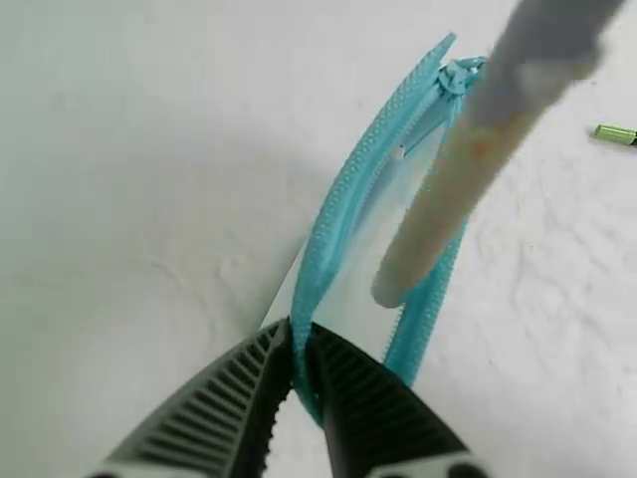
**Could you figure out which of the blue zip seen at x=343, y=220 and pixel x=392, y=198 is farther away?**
It would be pixel x=392, y=198.

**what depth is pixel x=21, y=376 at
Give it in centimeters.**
That's 31 centimeters.

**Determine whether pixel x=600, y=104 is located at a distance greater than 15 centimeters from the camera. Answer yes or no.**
Yes

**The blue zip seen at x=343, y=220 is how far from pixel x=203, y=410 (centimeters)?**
Estimated: 6 centimeters.

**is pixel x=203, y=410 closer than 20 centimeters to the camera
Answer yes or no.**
Yes

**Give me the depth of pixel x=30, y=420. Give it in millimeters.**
Its depth is about 304 millimeters.

